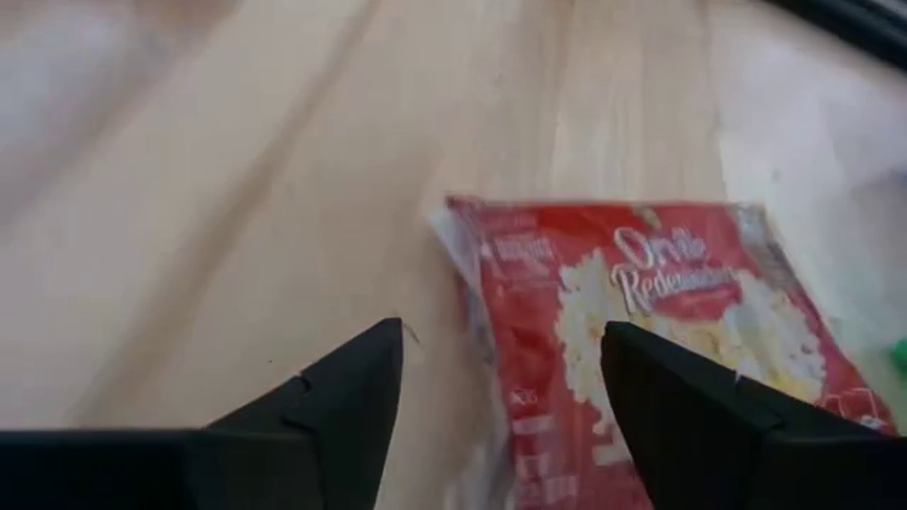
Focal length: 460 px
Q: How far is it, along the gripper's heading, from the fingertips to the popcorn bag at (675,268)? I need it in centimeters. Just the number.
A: 5.9
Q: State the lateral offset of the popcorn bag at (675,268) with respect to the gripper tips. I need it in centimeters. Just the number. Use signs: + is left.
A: -6.9
